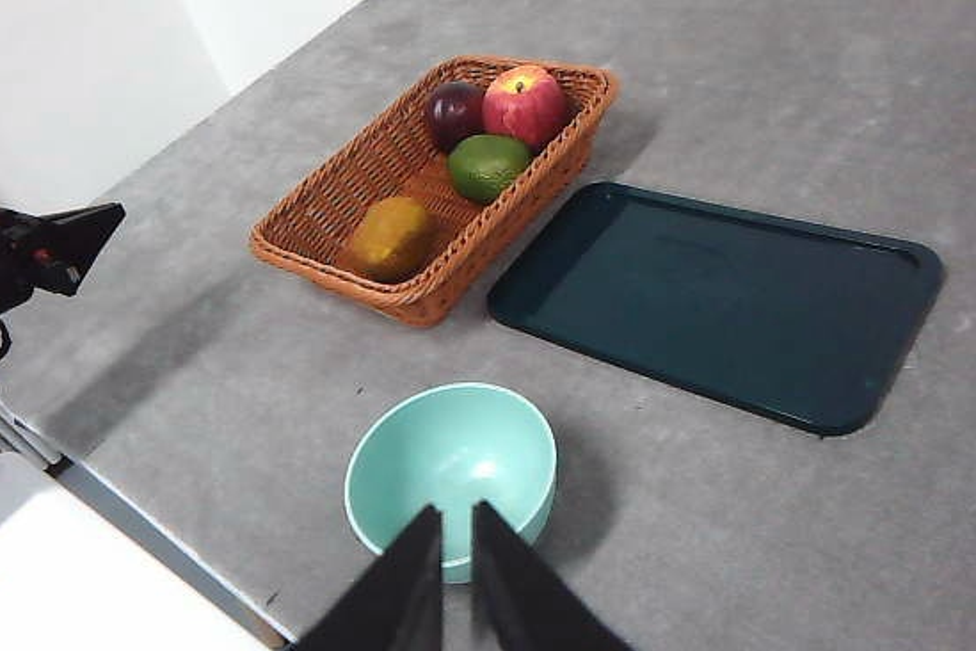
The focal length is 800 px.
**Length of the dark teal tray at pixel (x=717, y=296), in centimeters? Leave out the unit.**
26.9

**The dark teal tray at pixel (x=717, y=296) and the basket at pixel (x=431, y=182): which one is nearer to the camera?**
dark teal tray

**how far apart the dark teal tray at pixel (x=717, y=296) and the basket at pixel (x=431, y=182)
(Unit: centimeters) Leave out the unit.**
28.6

